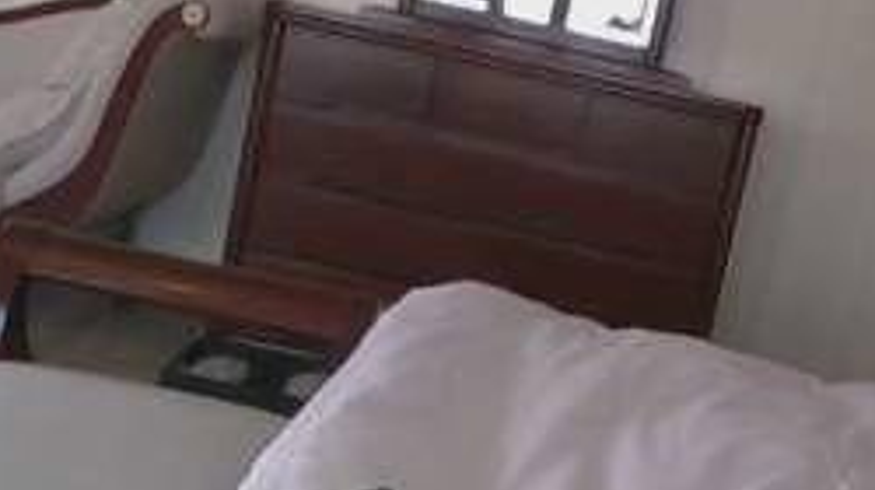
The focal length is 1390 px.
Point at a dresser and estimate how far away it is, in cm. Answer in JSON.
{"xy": [414, 155], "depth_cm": 319.8}
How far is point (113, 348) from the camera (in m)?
3.18
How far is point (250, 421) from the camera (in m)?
1.61
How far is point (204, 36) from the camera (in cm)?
291.6
